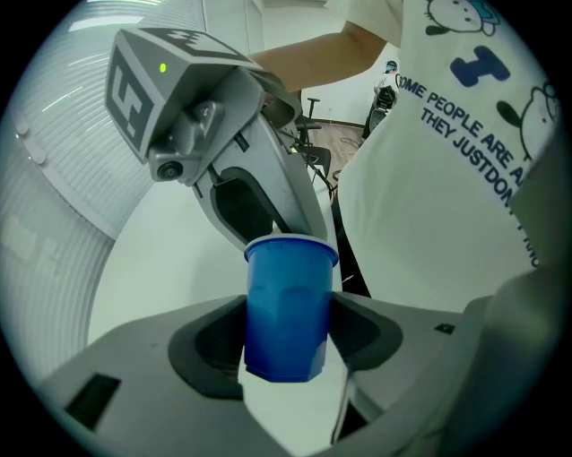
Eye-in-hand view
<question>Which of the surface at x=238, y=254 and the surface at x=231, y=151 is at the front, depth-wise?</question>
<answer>I'd say the surface at x=231, y=151.</answer>
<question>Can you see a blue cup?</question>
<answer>Yes</answer>
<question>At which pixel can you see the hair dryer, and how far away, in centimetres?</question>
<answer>I can't tell, because I don't see any hair dryer.</answer>
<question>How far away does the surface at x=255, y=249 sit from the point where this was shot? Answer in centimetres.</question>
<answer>It's about 9.8 centimeters away.</answer>
